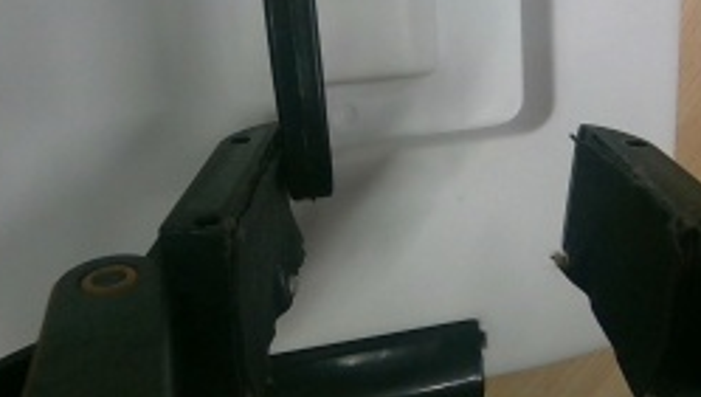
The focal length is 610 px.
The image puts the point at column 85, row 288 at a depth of 0.073 m.
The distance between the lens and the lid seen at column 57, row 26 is 0.122 m.
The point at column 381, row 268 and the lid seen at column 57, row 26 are 0.086 m apart.
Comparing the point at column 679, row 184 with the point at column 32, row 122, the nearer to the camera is the point at column 679, row 184.
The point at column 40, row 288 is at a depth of 0.137 m.
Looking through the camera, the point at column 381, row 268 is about 0.145 m away.
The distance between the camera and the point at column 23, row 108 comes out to 0.125 m.
